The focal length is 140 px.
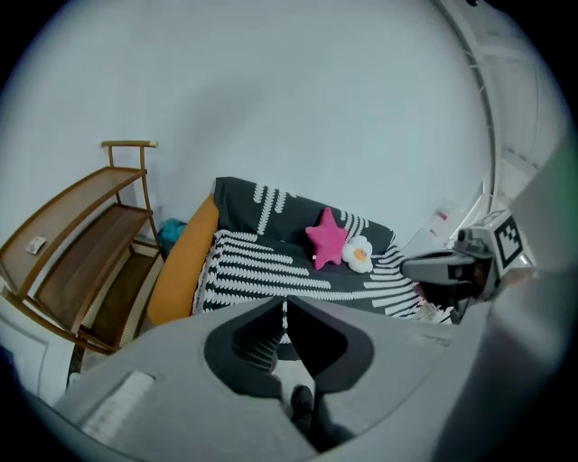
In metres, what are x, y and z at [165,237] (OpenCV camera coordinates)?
(-0.744, 0.053, 0.660)

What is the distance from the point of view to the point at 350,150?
79.7cm

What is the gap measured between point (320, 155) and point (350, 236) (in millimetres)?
684

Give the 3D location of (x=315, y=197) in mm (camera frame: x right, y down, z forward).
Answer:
(187, -228, 949)

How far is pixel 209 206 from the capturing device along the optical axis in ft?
2.129

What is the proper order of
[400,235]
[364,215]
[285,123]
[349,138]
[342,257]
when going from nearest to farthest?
1. [285,123]
2. [349,138]
3. [342,257]
4. [364,215]
5. [400,235]

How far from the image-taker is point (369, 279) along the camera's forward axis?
0.884 meters

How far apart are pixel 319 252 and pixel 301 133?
716mm

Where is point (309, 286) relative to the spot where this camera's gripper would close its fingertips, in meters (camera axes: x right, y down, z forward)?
(0.094, 0.239, 0.550)

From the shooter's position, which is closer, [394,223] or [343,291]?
[343,291]

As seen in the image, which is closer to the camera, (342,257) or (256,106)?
(256,106)

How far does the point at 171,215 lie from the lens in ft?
2.519

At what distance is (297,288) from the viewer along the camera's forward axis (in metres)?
0.623

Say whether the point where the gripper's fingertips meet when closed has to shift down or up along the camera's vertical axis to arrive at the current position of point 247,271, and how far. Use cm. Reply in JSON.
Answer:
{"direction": "down", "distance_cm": 14.1}

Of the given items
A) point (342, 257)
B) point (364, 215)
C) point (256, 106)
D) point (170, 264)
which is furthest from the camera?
point (364, 215)

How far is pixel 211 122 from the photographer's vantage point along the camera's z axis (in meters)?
0.547

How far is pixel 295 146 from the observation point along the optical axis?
0.730 metres

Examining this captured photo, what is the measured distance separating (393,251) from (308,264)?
1017 millimetres

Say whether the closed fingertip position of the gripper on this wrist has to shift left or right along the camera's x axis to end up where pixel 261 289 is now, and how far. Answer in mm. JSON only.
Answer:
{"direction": "left", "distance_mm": 127}

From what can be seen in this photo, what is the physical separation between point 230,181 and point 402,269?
0.825 meters

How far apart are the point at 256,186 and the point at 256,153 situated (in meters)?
0.188

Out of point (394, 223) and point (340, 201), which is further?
point (394, 223)

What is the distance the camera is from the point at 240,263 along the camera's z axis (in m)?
0.620

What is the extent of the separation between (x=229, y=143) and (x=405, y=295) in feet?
5.418

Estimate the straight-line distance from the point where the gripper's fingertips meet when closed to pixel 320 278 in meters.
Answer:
0.683

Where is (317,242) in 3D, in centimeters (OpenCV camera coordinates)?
(17.7, 8.3, 84.9)

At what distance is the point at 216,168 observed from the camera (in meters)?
0.693
